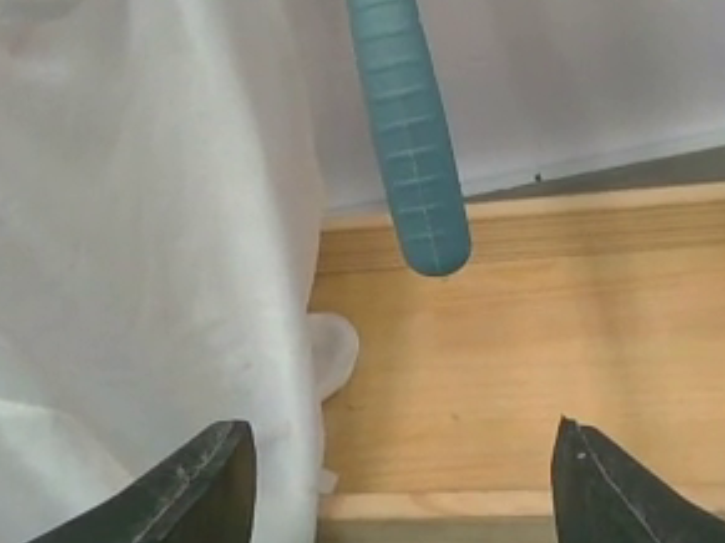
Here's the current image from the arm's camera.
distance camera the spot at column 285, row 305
19in.
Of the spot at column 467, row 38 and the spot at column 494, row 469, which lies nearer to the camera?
The spot at column 494, row 469.
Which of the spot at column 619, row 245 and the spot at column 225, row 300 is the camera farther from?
The spot at column 619, row 245.
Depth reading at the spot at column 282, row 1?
19in.
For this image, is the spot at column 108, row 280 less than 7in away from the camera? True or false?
False.
